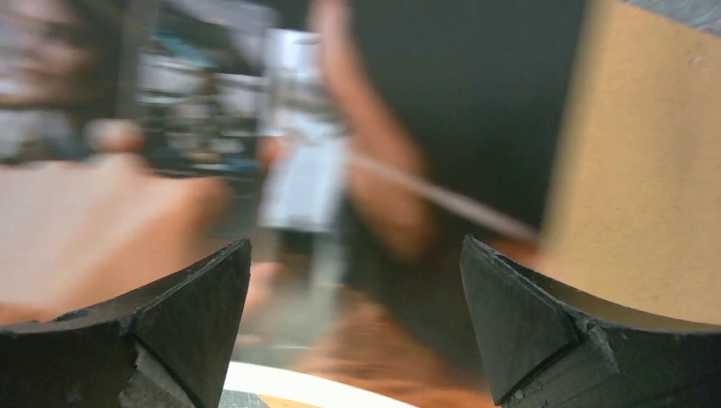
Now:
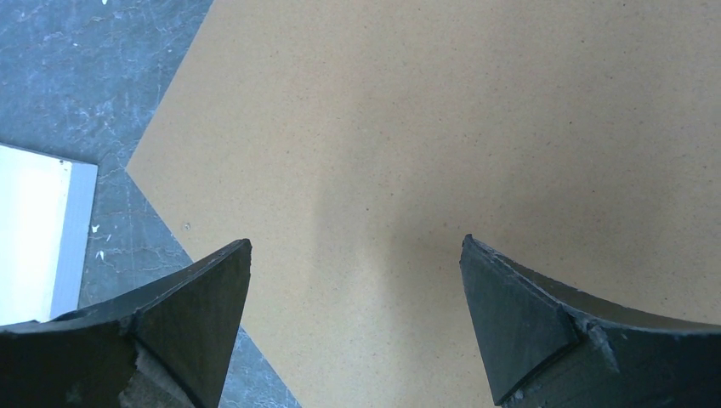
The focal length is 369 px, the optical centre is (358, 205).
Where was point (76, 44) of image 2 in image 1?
out of view
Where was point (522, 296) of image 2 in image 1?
on the gripper
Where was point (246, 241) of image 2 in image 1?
on the gripper
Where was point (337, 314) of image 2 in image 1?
[285, 314]
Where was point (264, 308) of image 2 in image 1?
hidden
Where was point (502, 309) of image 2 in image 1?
on the gripper
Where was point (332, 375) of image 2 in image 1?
[287, 368]
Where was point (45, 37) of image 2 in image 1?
out of view
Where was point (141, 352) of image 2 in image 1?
on the gripper
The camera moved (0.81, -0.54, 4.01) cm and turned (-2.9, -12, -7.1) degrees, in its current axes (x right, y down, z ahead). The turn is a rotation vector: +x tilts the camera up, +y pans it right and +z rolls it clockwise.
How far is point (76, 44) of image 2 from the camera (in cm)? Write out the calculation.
In image 1: out of view, so can't triangulate
Depth by eye ≈ 34.4 cm
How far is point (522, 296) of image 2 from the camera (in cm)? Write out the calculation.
In image 1: it moves with the camera, so can't triangulate
Depth by eye ≈ 9.2 cm
